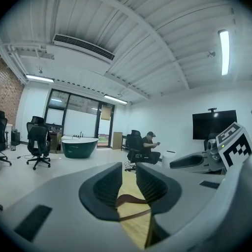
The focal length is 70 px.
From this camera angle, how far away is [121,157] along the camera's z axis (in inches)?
223.89

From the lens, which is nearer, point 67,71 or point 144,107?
point 67,71

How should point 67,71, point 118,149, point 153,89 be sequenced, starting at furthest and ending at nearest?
point 118,149
point 153,89
point 67,71

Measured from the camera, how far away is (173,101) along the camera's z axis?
5.161 metres

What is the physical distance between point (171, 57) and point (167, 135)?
16.944 ft

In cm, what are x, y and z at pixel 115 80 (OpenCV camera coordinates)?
(-76.6, -310.9, 467.0)

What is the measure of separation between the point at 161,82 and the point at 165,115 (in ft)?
8.758

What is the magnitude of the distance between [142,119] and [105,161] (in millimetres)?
5113

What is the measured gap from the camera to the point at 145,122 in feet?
23.500

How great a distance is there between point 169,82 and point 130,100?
4728 mm

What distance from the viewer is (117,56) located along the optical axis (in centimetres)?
290.6

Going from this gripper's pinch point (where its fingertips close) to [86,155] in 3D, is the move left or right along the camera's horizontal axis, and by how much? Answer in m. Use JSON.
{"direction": "left", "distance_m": 2.799}

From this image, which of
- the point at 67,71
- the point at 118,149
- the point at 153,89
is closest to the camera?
the point at 67,71

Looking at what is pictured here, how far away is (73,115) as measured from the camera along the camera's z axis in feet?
20.918

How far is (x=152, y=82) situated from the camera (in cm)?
478.9

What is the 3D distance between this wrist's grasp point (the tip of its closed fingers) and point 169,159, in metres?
4.921

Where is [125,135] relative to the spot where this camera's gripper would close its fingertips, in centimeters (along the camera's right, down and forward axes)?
(-10.7, 104.2, 880.6)

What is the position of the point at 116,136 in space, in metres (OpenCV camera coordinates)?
(-1.012, 1.120, 8.268)

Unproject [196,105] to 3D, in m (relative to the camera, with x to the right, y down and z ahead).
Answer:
(4.858, -1.402, 3.852)

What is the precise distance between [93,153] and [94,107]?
181.72 inches

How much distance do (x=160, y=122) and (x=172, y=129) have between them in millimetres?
1210

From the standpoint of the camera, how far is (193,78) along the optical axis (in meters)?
3.237

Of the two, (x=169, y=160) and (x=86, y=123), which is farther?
(x=86, y=123)

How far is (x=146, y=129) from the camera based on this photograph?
23.026ft

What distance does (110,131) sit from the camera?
28.274ft

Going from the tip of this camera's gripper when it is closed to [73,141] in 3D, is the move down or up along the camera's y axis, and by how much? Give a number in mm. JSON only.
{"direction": "down", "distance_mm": 1021}

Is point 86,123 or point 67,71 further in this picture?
point 86,123
